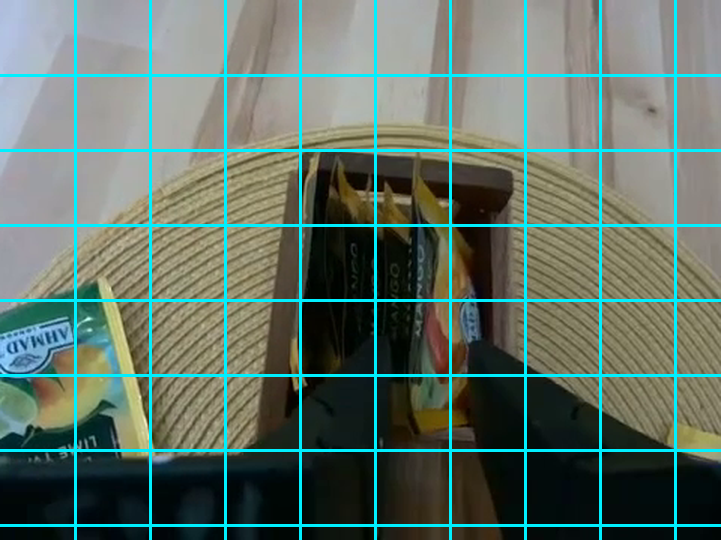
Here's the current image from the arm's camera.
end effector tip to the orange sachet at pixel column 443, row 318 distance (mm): 27
